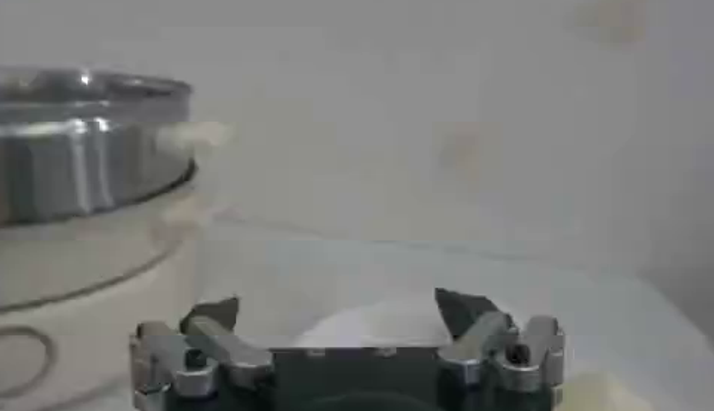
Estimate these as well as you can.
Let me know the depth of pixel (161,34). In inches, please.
25.9 in
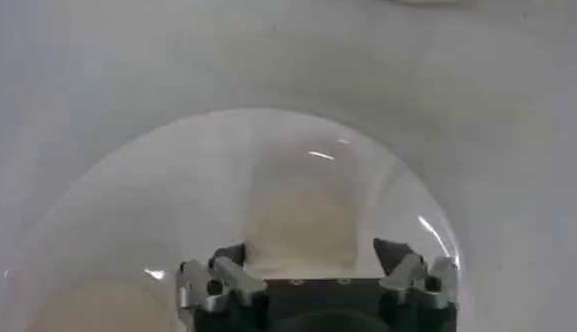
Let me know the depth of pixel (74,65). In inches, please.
8.9 in
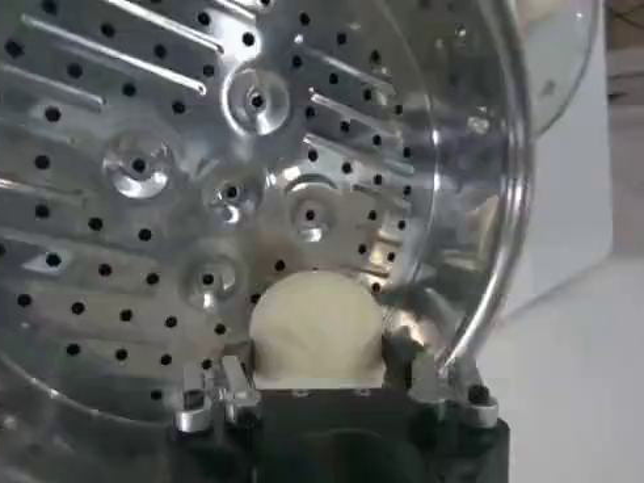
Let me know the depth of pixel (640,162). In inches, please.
37.0 in
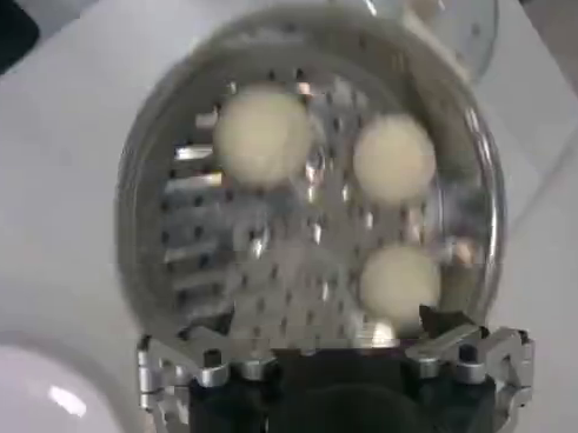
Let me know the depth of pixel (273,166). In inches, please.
11.3 in
